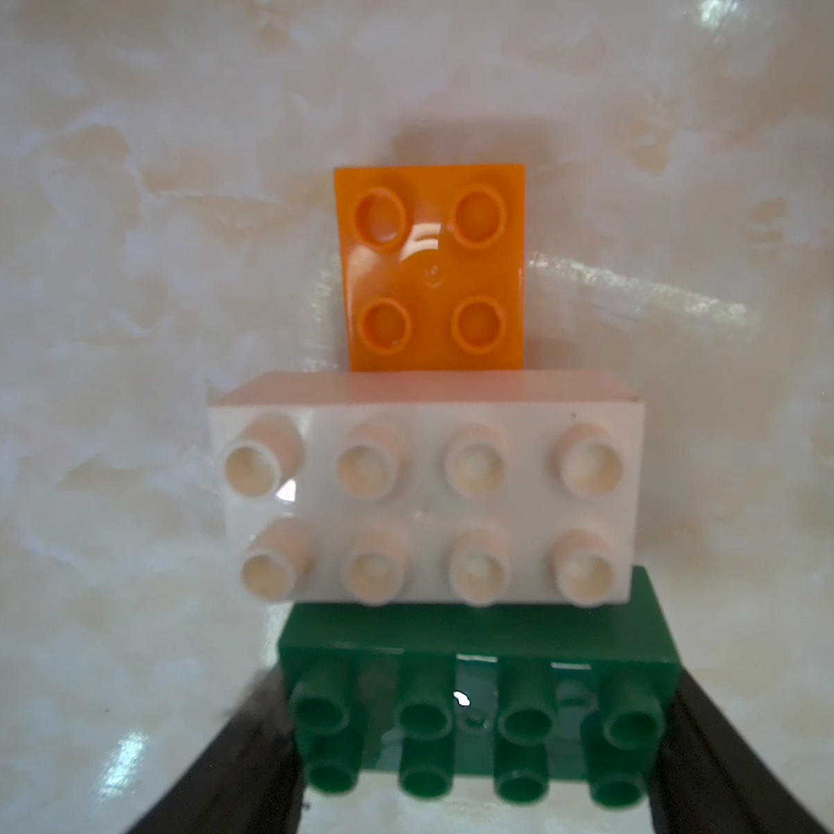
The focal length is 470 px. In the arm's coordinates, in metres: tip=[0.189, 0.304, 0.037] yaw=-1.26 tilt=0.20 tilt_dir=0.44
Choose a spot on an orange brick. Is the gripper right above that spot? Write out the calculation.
Orange brick: at (430, 266)
Going straight down, the gripper lands at: (469, 673)
Offset right in the picture ≈ -0.007 m
Offset up in the picture ≈ 0.074 m
Picture right, in the arm's axes = (cos(yaw), sin(yaw)) = (cos(-1.26), sin(-1.26)) = (0.306, -0.952)
Picture up, in the arm's axes = (-sin(yaw), cos(yaw)) = (0.952, 0.306)
Move = offset right · picture right + offset up · picture up = -0.007 · (0.306, -0.952) + 0.074 · (0.952, 0.306) = (0.068, 0.029) m
New position = tip + move = (0.189, 0.304) + (0.068, 0.029) = (0.257, 0.333) m
Distance to move = √(0.068² + 0.029²) = 0.074 m
Lined up (within 0.02 m)? 0.074 ≥ 0.02, so no
